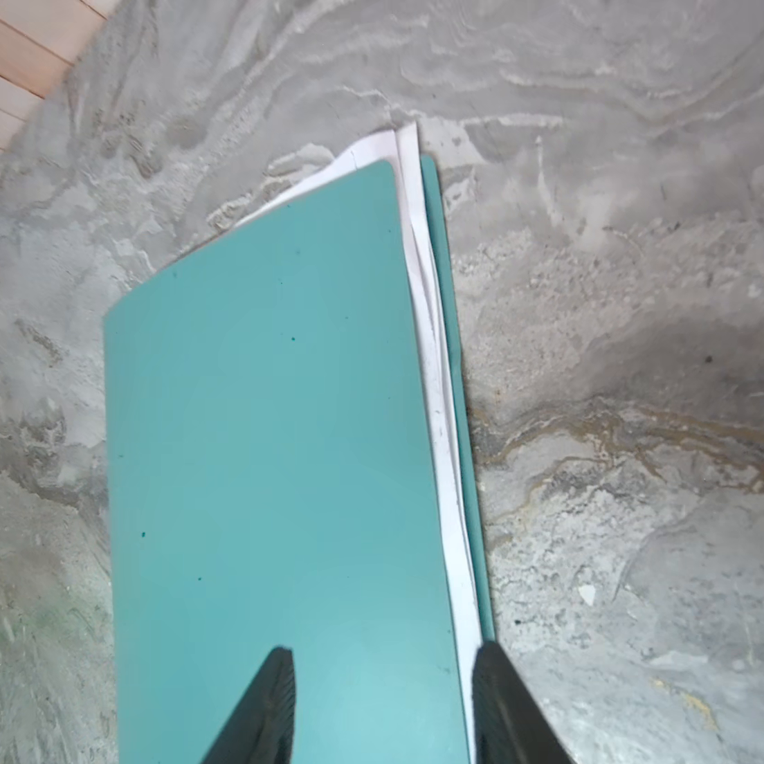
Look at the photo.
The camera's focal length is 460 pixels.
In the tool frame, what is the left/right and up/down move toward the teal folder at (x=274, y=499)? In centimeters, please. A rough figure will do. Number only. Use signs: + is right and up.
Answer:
(-5, -5)
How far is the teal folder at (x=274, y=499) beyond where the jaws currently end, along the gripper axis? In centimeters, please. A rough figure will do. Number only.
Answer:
12
